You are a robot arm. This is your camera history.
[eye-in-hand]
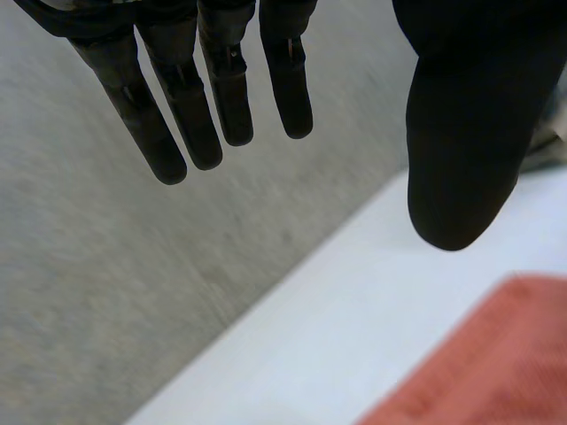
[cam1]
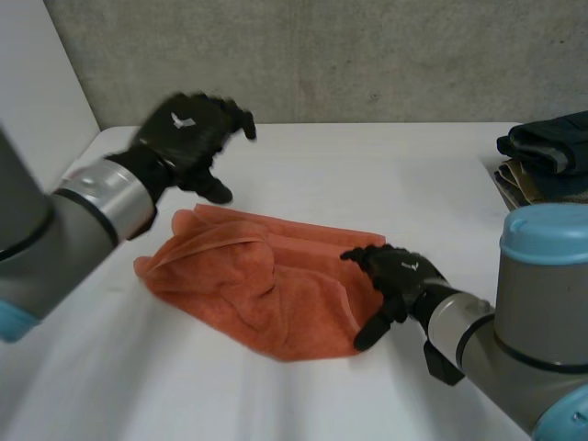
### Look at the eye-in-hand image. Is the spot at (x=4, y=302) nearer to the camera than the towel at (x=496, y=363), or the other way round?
The towel at (x=496, y=363)

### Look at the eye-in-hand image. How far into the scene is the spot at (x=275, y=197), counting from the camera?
About 76.9 cm

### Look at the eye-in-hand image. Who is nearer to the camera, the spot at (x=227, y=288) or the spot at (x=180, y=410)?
The spot at (x=180, y=410)

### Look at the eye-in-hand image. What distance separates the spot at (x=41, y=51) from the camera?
About 55.7 cm

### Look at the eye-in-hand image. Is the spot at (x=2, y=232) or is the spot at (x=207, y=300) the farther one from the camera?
The spot at (x=207, y=300)

